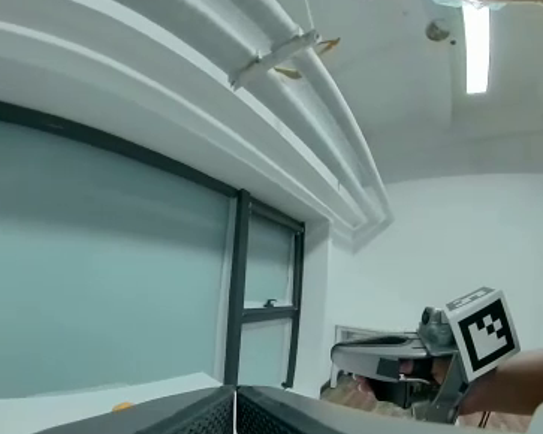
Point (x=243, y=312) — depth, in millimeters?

about 1536 millimeters

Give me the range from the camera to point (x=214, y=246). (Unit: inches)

about 58.8 inches

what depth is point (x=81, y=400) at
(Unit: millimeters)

about 353 millimeters

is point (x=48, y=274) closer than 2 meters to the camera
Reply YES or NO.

YES

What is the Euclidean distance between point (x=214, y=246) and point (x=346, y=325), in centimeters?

about 181.3 centimeters

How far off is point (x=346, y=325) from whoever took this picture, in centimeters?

about 232.7 centimeters

